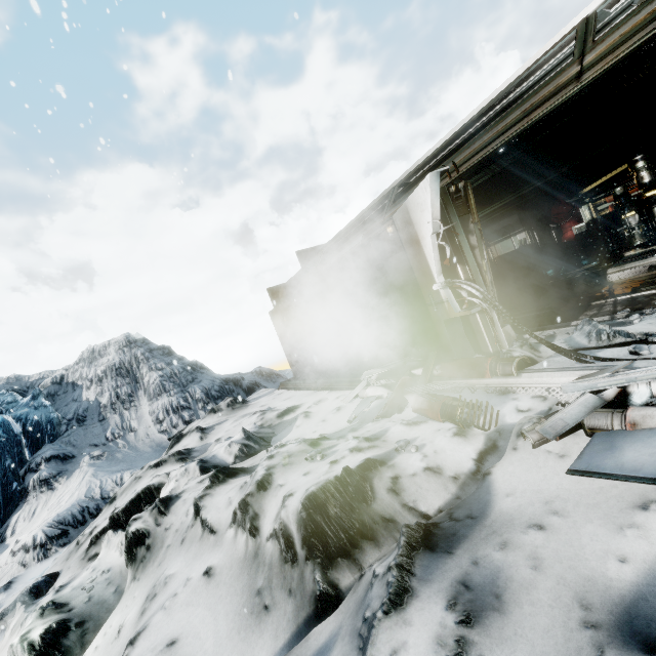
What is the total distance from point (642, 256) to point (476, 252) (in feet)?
22.7

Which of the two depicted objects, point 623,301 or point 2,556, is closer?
point 623,301

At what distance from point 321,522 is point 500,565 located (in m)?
1.40

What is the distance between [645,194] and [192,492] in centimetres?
1188

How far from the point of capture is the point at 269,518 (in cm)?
328

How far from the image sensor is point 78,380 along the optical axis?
1482 centimetres

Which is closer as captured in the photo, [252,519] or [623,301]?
[252,519]

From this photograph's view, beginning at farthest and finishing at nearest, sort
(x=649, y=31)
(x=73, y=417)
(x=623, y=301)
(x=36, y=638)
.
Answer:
(x=73, y=417)
(x=623, y=301)
(x=36, y=638)
(x=649, y=31)

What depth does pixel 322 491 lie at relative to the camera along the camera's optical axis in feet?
9.76

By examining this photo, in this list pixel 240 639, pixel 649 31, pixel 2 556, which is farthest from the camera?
pixel 2 556

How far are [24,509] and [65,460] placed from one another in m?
1.67

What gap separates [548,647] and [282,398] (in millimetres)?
9280

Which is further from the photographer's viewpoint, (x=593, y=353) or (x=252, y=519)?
(x=593, y=353)

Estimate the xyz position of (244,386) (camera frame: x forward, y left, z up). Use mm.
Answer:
(14844, 3781, -2667)

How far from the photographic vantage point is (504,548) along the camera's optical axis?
2139 mm

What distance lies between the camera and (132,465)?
1039 centimetres

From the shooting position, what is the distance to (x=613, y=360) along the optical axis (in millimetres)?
3322

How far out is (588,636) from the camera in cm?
149

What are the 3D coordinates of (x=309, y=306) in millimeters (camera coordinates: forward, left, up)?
(9664, 559, 619)

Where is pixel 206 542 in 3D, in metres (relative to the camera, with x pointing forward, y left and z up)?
(3.80, 1.41, -2.49)

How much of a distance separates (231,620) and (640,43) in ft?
20.2

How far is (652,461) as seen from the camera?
204 centimetres

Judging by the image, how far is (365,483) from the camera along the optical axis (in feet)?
10.4
